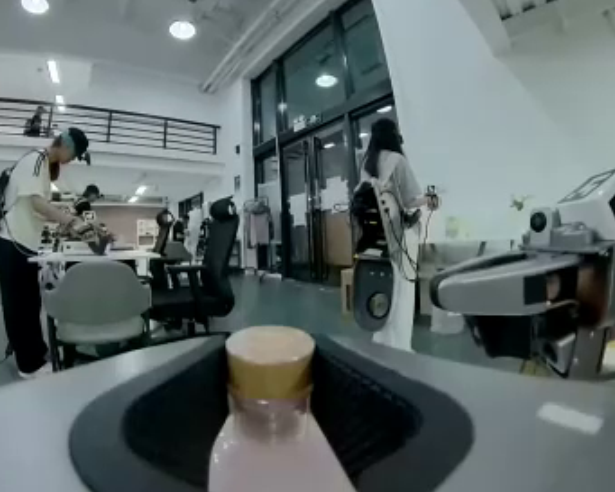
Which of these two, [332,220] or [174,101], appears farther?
[174,101]

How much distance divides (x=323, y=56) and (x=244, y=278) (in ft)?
14.465

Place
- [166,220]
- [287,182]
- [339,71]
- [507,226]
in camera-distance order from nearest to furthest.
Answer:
[507,226] < [166,220] < [339,71] < [287,182]

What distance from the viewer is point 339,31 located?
12.258ft

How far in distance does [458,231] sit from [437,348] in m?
0.956

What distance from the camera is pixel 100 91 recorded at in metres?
4.159

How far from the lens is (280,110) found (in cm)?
494.1

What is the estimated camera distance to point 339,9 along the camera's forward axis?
3.687m

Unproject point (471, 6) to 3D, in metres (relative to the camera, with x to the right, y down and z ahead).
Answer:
(1.294, -1.708, 1.428)

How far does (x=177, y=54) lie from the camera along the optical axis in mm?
4791

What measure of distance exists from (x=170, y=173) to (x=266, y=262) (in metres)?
2.813

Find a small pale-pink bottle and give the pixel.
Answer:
[278,487]

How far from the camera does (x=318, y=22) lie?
394.8 centimetres

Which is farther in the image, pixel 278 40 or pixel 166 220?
pixel 278 40

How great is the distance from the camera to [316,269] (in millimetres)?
4573

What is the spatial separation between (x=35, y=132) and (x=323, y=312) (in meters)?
5.938

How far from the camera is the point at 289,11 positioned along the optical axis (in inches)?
153.15

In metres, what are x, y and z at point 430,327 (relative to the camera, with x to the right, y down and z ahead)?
(1.086, 0.731, 2.348)
